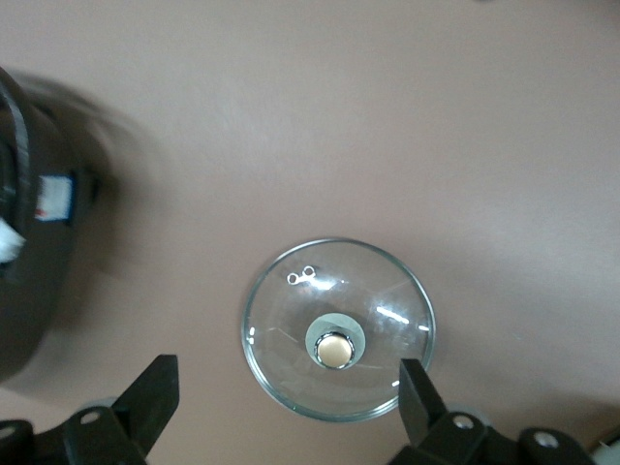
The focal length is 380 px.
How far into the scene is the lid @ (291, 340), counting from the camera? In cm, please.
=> About 48.4 cm.
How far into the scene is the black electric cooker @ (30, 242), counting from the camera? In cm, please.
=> About 35.7 cm.
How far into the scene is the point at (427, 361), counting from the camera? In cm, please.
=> About 47.2 cm.
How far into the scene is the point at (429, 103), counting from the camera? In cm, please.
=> About 43.7 cm.
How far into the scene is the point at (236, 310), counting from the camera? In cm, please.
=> About 48.5 cm.
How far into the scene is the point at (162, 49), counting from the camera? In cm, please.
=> About 44.9 cm.
